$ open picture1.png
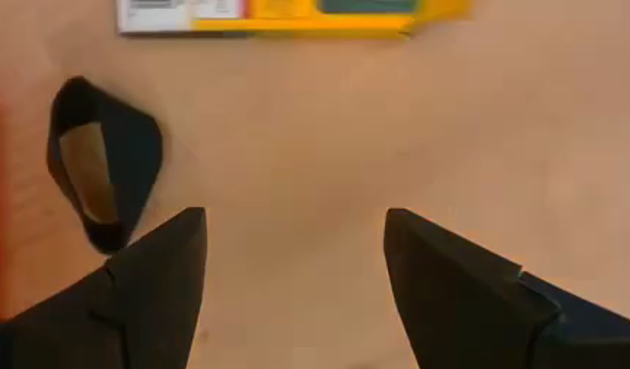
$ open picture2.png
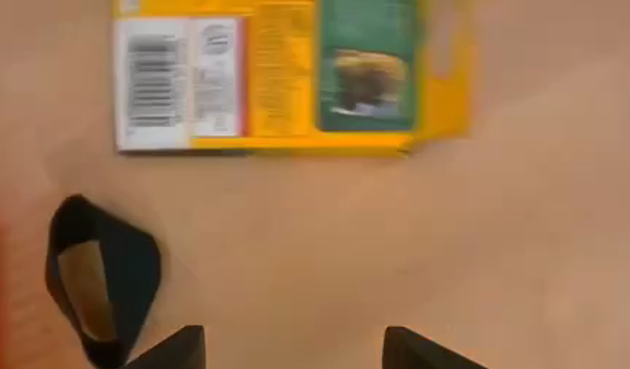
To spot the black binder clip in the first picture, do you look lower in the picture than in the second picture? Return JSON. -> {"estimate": "no"}
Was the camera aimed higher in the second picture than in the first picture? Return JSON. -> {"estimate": "yes"}
